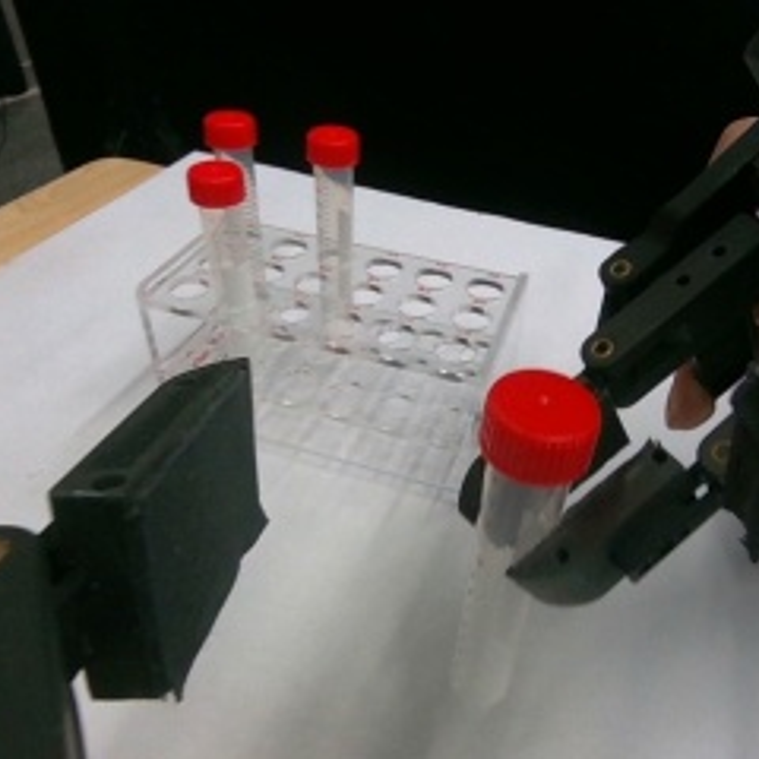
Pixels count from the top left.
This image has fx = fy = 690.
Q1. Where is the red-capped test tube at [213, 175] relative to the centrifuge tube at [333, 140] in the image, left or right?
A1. left

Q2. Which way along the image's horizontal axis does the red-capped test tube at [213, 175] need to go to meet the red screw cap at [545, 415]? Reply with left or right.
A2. right

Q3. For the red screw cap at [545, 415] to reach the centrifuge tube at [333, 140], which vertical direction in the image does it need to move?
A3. up

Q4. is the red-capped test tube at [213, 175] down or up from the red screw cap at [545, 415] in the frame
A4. up

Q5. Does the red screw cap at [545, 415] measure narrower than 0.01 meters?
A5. Nope

